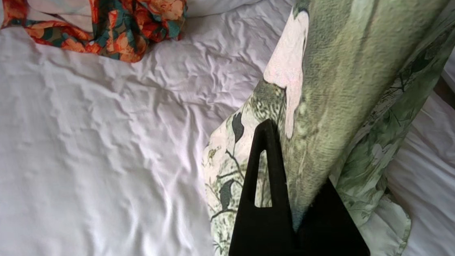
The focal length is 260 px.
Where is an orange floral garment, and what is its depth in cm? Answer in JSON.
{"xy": [137, 16], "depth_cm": 63.6}
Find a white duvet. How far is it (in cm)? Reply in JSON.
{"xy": [106, 122], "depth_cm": 56.0}
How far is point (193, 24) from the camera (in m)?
0.77
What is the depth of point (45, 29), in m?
0.64
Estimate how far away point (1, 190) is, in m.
0.46
